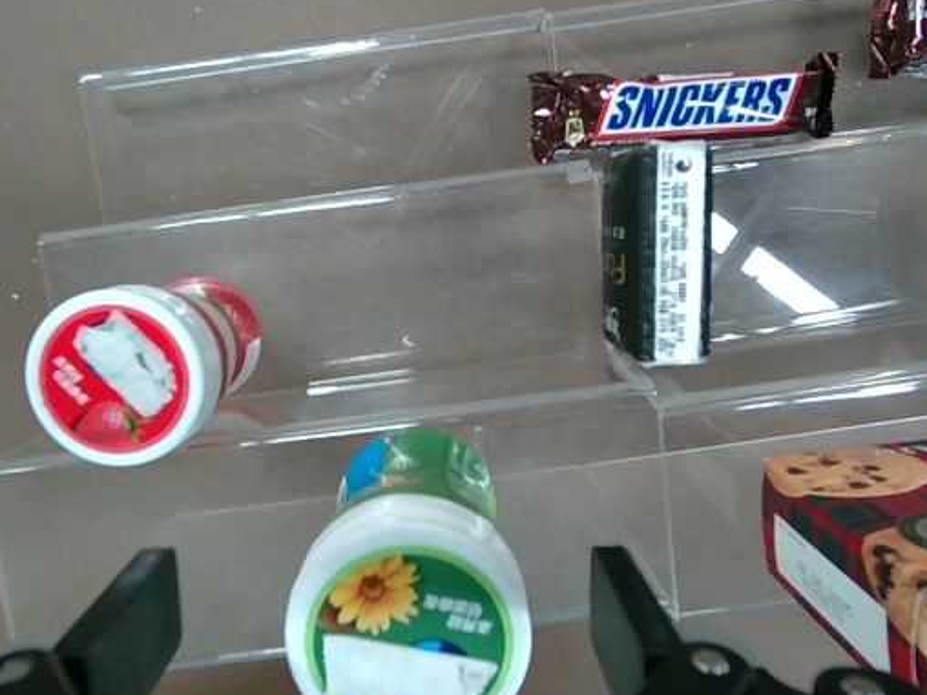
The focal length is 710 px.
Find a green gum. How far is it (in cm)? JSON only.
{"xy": [407, 619], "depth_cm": 14.9}
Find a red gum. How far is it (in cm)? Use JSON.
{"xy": [130, 373], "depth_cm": 20.7}
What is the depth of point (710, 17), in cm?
36.2
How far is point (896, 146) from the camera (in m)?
0.296
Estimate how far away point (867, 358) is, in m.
0.286
